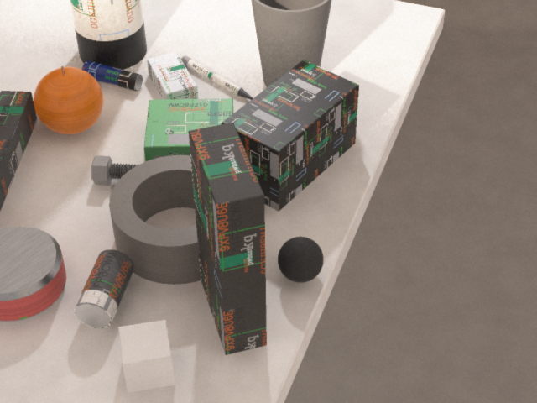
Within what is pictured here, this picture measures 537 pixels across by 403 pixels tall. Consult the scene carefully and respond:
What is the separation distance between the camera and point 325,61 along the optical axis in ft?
3.57

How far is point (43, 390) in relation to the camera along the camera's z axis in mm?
775

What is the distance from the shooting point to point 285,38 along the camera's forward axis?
0.98m

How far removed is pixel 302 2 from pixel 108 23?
20.6cm

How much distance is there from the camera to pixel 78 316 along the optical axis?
2.665 ft

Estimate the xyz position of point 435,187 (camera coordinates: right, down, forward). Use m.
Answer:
(0.367, -0.031, 2.164)

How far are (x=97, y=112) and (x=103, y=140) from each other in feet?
0.10

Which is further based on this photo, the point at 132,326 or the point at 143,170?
the point at 143,170

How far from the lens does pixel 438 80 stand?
8.022 ft

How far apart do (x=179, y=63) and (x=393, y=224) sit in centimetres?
110.8

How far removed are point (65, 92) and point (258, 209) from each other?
0.34 m

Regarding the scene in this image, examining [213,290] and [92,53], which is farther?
[92,53]

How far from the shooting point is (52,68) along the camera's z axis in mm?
1084

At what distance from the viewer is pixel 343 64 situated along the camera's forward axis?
108.5 centimetres

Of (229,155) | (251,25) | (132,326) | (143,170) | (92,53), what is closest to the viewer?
(229,155)

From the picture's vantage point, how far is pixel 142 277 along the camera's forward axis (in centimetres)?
86.0

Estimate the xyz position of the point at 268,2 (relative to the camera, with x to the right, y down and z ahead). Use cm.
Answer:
(0.0, -20.9, 103.1)
